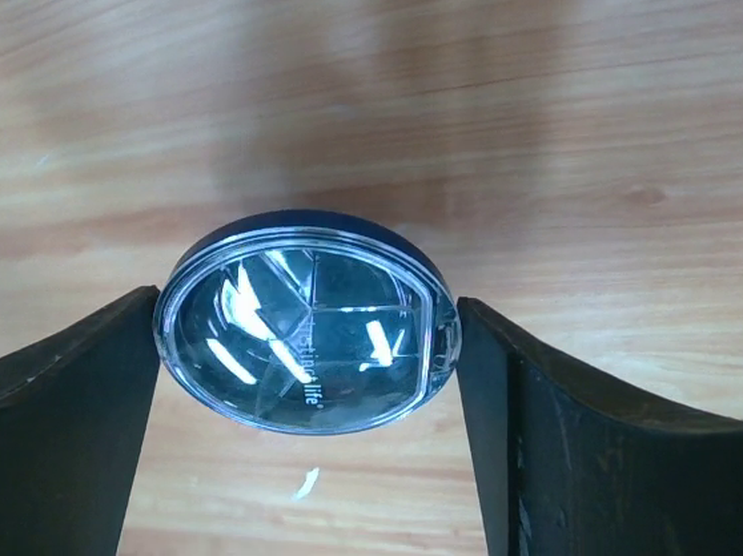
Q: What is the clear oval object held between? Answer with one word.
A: Fingers
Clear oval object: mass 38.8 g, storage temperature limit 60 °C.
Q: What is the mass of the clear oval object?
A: The clear oval object has a mass of 38.8 g.
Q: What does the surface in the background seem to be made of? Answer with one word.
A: Wood
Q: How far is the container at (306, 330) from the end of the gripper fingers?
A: 0.3 inches
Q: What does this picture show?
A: A gripper with two dark fingers is holding a clear, oval plastic container with a dark edge above a wood-grain surface.
